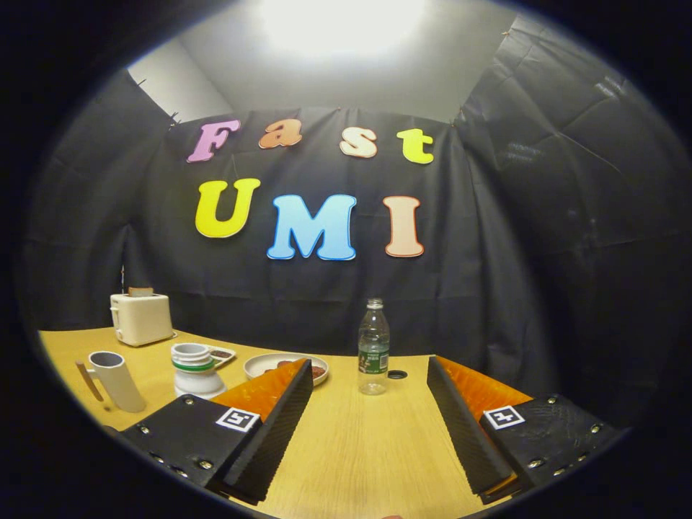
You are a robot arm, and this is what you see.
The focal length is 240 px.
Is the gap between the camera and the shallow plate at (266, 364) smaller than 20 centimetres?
no
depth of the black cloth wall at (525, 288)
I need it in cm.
Around 58.9 centimetres.
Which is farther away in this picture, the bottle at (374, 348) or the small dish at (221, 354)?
The farther one is the small dish.
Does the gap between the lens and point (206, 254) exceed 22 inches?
yes
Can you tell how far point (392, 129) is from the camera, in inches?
I'd say 40.6 inches.
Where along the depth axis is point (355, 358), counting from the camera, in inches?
24.8 inches, roughly.
